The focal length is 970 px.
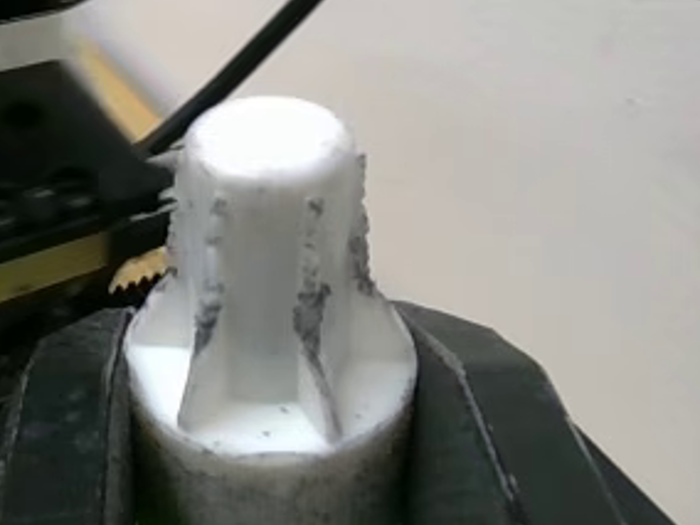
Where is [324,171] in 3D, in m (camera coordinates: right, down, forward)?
(-0.002, -0.007, 0.073)

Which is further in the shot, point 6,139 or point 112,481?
point 6,139

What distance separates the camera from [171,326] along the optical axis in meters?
0.082

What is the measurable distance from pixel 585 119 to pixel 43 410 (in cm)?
28.6

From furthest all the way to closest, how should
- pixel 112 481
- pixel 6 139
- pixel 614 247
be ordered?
1. pixel 614 247
2. pixel 6 139
3. pixel 112 481

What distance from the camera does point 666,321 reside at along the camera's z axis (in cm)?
33.3

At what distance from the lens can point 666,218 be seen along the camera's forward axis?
1.047 ft

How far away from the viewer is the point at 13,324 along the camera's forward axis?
0.133 meters

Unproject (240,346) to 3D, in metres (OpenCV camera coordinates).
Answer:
(-0.009, 0.007, 0.077)

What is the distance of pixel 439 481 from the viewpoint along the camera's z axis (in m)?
0.079

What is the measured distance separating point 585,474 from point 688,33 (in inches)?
9.78

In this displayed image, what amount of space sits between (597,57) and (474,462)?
0.271 meters

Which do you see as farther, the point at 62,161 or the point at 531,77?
the point at 531,77

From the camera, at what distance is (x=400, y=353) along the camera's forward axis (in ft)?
0.276

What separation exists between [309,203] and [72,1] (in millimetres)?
69

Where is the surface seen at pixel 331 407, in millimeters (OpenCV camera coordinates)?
(-2, 12, 78)

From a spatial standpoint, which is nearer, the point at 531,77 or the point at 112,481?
the point at 112,481

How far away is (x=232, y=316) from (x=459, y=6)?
308mm

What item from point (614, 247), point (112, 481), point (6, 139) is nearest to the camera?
point (112, 481)

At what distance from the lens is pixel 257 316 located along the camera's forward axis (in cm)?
7.7

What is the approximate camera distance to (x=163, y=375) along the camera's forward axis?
0.262 feet

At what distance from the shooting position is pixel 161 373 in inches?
3.15
